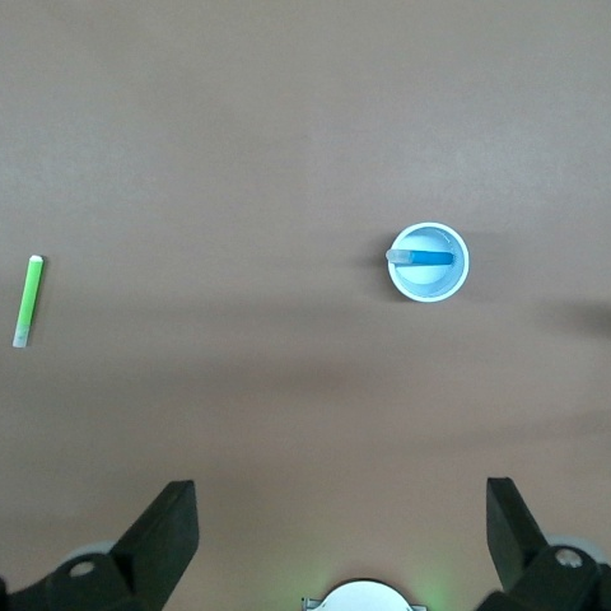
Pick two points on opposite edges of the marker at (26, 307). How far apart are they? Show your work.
True size ≈ 13.1 cm
Opposite edges: (19, 346), (37, 256)
Size in pixels = √((37 − 19)² + (346 − 256)²) = 92 px
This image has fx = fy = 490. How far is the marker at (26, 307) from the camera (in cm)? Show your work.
Depth = focal length × true size / size in pixels = 490 × 13.1 / 92 = 69.8 cm
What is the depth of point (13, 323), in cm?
68.2
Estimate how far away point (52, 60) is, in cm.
62.5
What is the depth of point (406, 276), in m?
0.65
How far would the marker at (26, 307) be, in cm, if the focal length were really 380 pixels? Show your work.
Depth = focal length × true size / size in pixels = 380 × 13.1 / 92 = 54.1 cm
